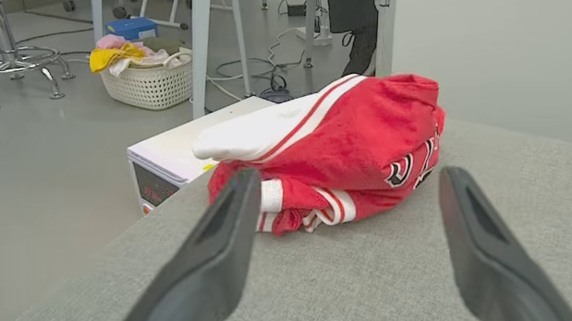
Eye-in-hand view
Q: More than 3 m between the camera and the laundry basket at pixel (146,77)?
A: no
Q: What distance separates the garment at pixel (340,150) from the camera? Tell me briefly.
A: Around 0.308 m.
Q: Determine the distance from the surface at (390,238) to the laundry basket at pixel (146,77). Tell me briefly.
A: It comes to 1.189 m.
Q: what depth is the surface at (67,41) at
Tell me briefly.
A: 2.181 m.
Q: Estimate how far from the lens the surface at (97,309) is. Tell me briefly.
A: Looks like 0.304 m.
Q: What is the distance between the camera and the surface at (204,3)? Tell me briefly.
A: About 1.113 m from the camera.
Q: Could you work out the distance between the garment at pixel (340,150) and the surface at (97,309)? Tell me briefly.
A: That's roughly 0.191 m.
